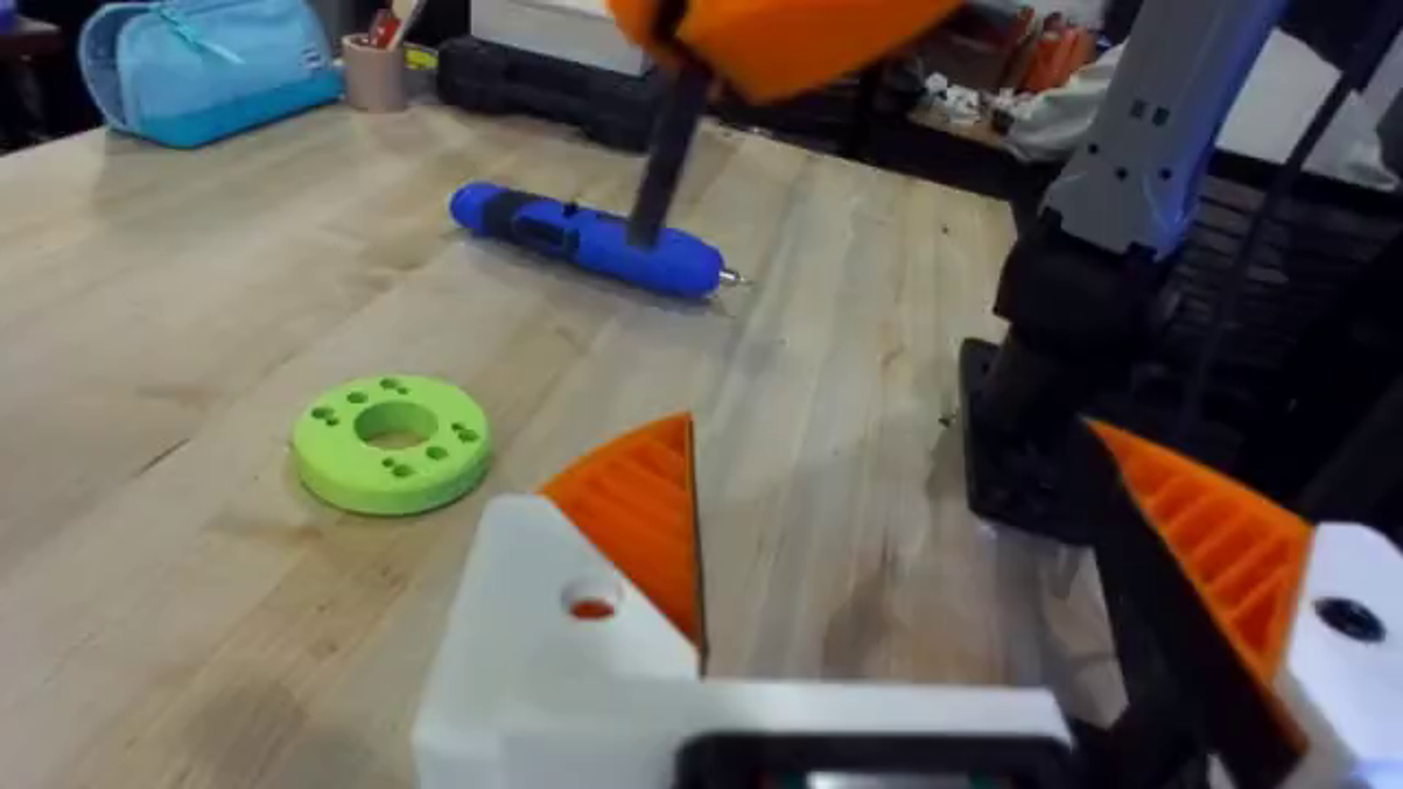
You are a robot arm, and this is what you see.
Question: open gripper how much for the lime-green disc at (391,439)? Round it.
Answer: around 0.09 m

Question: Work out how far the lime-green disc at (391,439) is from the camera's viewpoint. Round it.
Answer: around 0.40 m

